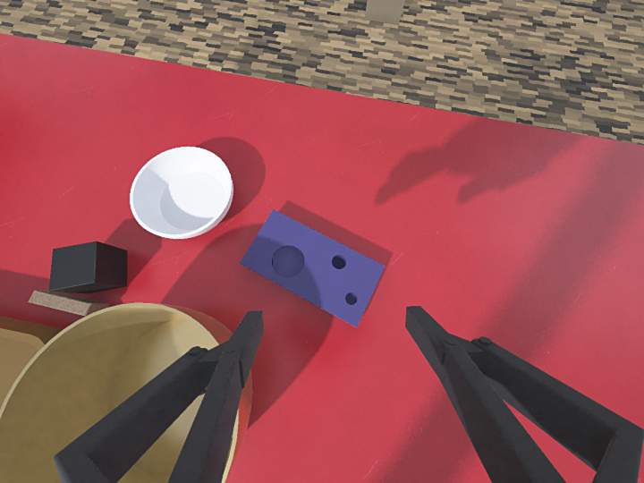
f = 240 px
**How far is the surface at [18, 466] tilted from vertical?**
2°.

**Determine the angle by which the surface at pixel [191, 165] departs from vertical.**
42°.

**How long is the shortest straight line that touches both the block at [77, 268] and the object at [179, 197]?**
37 mm.

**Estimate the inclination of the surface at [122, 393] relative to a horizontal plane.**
0°.

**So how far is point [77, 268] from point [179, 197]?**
113 mm.

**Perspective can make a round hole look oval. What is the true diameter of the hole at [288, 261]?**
34 mm.

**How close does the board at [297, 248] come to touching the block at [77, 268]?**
125 mm.

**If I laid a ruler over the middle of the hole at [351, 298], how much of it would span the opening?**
12 mm.

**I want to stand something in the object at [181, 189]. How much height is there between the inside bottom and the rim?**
25 mm.

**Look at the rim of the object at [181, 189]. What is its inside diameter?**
100 mm.

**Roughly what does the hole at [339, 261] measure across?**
15 mm.

